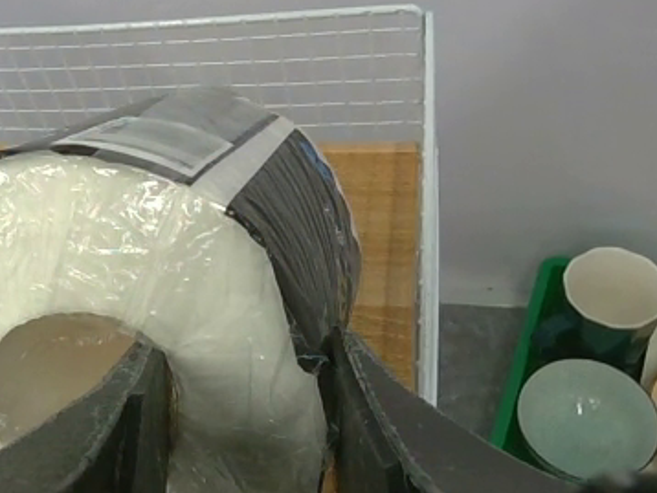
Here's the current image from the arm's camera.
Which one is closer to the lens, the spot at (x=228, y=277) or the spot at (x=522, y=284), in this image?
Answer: the spot at (x=228, y=277)
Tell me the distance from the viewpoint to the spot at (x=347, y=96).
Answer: 614 millimetres
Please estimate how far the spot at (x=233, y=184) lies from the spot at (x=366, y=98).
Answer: 501 millimetres
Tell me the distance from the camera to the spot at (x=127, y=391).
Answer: 104 millimetres
